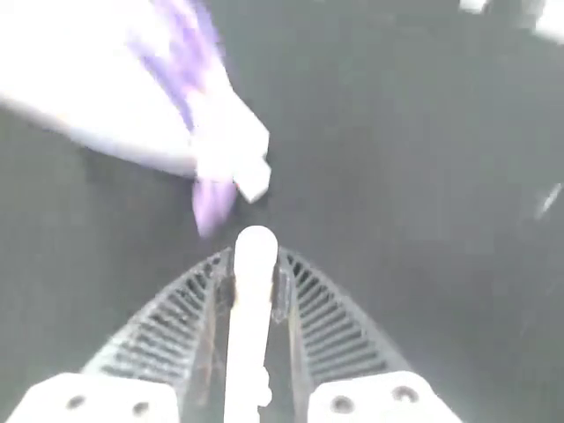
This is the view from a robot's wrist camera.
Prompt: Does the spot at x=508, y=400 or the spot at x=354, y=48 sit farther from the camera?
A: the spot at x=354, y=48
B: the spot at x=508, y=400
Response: A

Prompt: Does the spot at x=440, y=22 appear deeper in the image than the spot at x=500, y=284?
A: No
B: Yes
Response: B

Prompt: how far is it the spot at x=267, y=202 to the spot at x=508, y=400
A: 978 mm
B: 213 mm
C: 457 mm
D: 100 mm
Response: B

